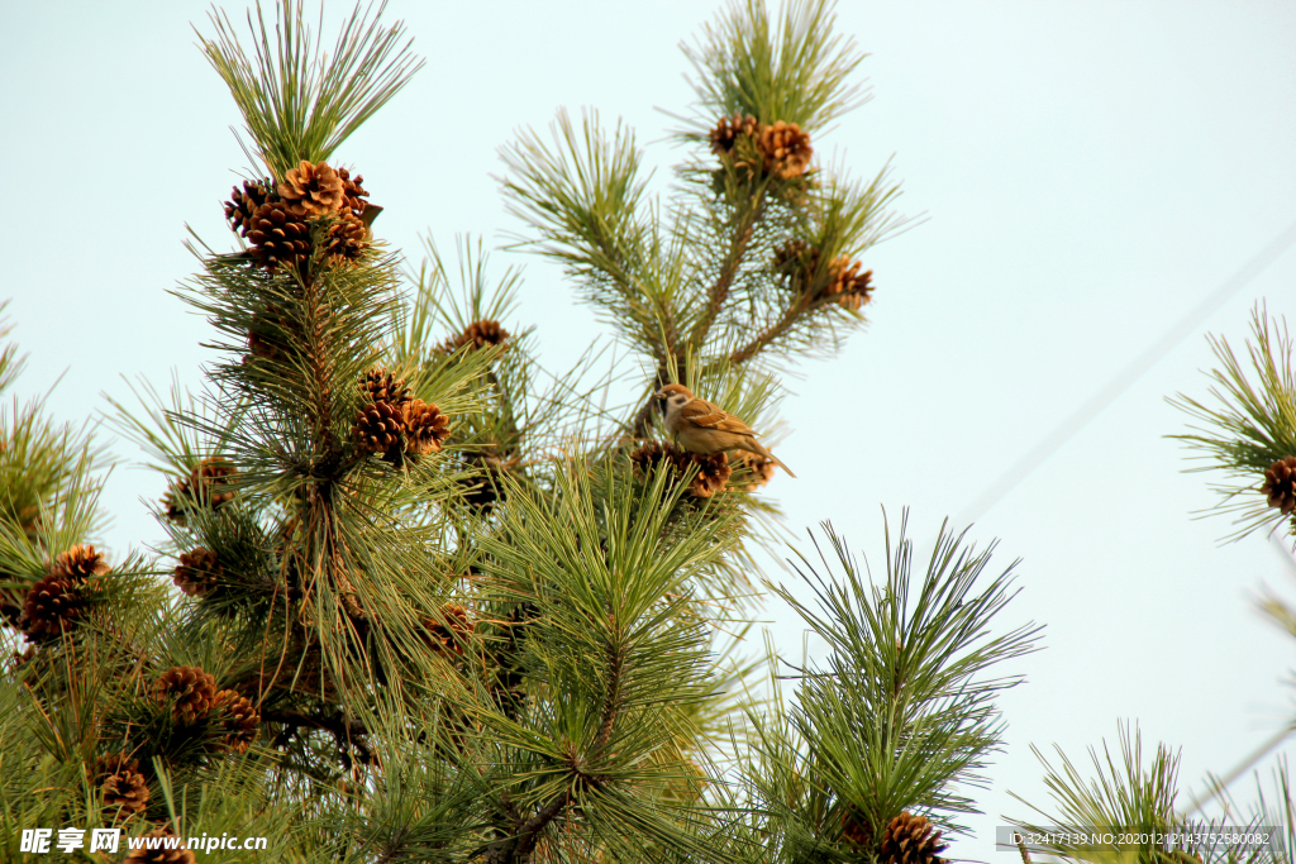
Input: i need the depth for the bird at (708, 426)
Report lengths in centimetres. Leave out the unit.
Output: 102.9
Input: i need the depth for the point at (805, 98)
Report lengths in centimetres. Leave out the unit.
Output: 135.3
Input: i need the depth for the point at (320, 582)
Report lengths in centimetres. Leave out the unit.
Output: 91.7
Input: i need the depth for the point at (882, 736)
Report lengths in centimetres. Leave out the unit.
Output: 75.9
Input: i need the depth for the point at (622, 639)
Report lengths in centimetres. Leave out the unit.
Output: 75.6
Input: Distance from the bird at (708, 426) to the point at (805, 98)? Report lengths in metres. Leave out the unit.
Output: 0.514
